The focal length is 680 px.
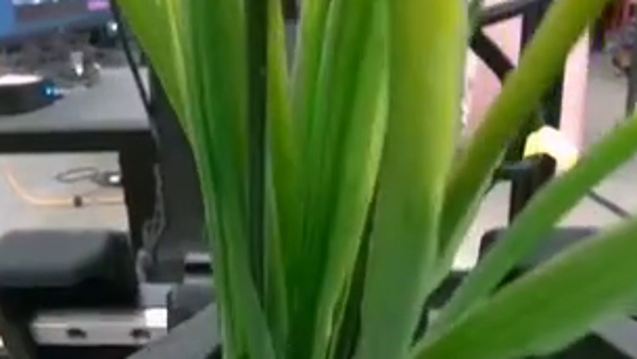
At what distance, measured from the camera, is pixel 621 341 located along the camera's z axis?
81 millimetres

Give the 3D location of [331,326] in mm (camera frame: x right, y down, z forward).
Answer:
(2, 18, 84)

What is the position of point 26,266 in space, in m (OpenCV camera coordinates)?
(-0.082, 0.025, 0.191)

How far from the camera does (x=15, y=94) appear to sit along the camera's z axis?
123.4 cm

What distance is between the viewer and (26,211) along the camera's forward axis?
3.638 metres

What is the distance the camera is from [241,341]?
83 mm

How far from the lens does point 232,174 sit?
0.077m

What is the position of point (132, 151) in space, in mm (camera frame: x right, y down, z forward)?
(-321, -47, 1188)

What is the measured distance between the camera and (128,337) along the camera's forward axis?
0.204m

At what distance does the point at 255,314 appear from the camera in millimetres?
82

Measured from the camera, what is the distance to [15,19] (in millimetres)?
1242

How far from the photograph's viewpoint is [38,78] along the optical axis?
50.41 inches
